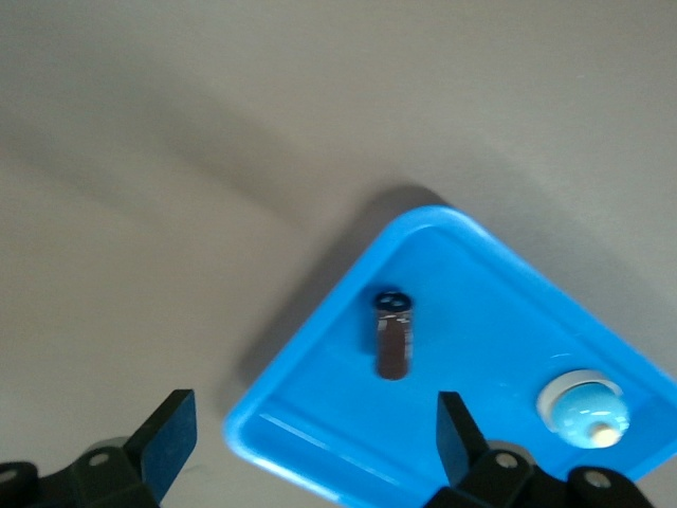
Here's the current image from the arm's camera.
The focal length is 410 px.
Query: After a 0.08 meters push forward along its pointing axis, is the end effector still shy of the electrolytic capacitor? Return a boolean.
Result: true
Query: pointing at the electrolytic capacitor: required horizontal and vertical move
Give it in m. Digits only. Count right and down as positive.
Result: (0.047, -0.018)
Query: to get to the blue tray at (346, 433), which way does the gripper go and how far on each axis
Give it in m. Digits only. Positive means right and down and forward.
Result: (0.014, 0.111, 0.192)
